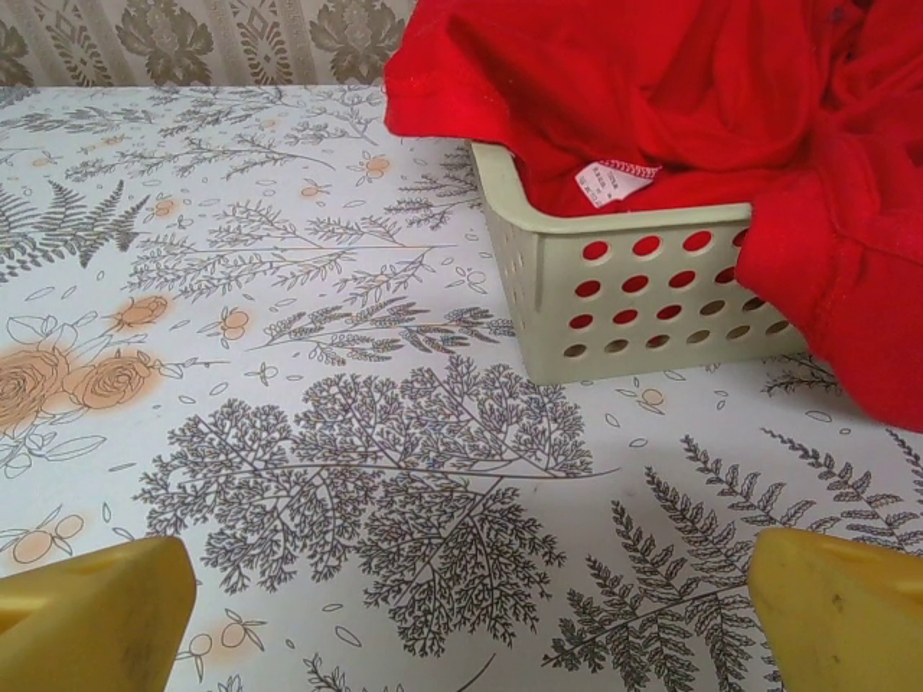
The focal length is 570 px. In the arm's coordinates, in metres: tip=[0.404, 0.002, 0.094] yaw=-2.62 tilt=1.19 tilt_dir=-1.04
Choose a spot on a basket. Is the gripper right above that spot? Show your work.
Basket: pixel (613, 294)
Going straight down, the gripper lands at: (481, 678)
Offset right in the image ~ 0.044 m
Offset up in the image ~ 0.092 m
Image right, in the arm's axes = (cos(yaw), sin(yaw)) = (cos(-2.62), sin(-2.62)) = (-0.867, -0.498)
Image up, in the arm's axes = (-sin(yaw), cos(yaw)) = (0.498, -0.867)
Move = offset right * image right + offset up * image up = 0.044 * (-0.867, -0.498) + 0.092 * (0.498, -0.867) = (0.008, -0.102) m
Goal = tip + move = (0.404, 0.002) + (0.008, -0.102) = (0.412, -0.100) m
Length of the move = sqrt(0.008**2 + (-0.102)**2) = 0.102 m
Lined up (within 0.02 m)? 0.102 >= 0.02, so no
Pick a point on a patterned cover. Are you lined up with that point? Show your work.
Patterned cover: pixel (261, 366)
Going straight down, the gripper lands at: (481, 678)
Offset right in the image ~ -0.085 m
Offset up in the image ~ 0.112 m
Image right, in the arm's axes = (cos(yaw), sin(yaw)) = (cos(-2.62), sin(-2.62)) = (-0.867, -0.498)
Image up, in the arm's axes = (-sin(yaw), cos(yaw)) = (0.498, -0.867)
Move = offset right * image right + offset up * image up = -0.085 * (-0.867, -0.498) + 0.112 * (0.498, -0.867) = (0.129, -0.055) m
Goal = tip + move = (0.404, 0.002) + (0.129, -0.055) = (0.533, -0.053) m
Length of the move = sqrt(0.129**2 + (-0.055)**2) = 0.140 m
Lined up (within 0.02 m)? 0.140 >= 0.02, so no
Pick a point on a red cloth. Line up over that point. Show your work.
Red cloth: pixel (780, 104)
Going straight down, the gripper lands at: (481, 678)
Offset right in the image ~ 0.152 m
Offset up in the image ~ 0.228 m
Image right, in the arm's axes = (cos(yaw), sin(yaw)) = (cos(-2.62), sin(-2.62)) = (-0.867, -0.498)
Image up, in the arm's axes = (-sin(yaw), cos(yaw)) = (0.498, -0.867)
Move = offset right * image right + offset up * image up = 0.152 * (-0.867, -0.498) + 0.228 * (0.498, -0.867) = (-0.018, -0.273) m
Goal = tip + move = (0.404, 0.002) + (-0.018, -0.273) = (0.386, -0.271) m
Length of the move = sqrt((-0.018)**2 + (-0.273)**2) = 0.274 m
Lined up to begin with (within 0.02 m)? 0.274 >= 0.02, so no
